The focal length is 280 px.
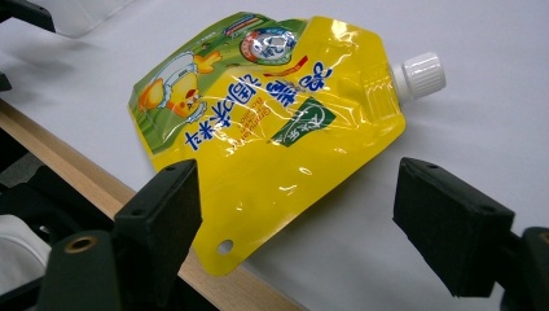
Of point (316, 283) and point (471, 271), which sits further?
point (316, 283)

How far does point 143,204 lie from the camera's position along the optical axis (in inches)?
2.78

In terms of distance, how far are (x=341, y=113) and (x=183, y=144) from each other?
98mm

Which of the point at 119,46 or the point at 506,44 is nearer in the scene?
the point at 506,44

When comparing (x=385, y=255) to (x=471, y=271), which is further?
(x=385, y=255)

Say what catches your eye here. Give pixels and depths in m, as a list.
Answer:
- white cap (420,74): 0.156 m
- pouch (272,122): 0.157 m

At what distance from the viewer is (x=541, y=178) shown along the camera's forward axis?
0.134 meters

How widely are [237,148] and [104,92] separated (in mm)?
187

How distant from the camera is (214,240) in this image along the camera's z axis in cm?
13.2

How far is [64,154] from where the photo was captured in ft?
0.746

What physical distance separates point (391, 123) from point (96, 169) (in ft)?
0.670

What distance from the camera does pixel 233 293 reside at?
0.430ft

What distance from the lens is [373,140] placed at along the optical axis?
0.145 meters

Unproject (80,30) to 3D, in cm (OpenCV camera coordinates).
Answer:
(-24.7, -16.2, 35.8)

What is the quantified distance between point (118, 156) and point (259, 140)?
0.122m

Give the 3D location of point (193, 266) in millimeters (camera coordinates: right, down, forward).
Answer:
(-41, 57, 145)

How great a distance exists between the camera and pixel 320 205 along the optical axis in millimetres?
154

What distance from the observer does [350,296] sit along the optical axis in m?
0.122
